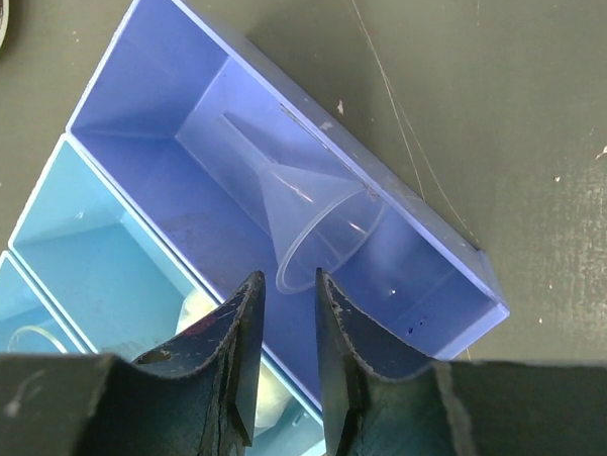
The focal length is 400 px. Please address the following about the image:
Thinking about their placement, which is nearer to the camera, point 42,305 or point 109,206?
point 109,206

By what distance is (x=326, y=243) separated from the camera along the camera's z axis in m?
0.20

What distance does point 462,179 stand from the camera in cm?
18.1

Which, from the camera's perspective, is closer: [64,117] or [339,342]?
[339,342]

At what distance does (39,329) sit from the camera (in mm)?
192

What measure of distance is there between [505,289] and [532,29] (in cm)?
11.2

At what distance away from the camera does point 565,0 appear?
0.16 metres

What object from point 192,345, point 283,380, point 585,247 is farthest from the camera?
point 585,247

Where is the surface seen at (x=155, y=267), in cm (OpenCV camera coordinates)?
(-9.4, 2.5, 24.9)

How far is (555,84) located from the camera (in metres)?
0.16

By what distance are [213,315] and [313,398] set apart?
6.5 cm

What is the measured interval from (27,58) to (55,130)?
52 millimetres

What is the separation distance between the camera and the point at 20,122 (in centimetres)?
27.9

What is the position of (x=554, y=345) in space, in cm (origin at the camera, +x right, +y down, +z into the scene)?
(11.4, 5.3, 17.9)

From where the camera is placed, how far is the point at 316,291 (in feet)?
0.46

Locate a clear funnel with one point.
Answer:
[310, 217]

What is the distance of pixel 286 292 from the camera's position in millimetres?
178

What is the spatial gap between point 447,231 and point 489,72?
71 millimetres
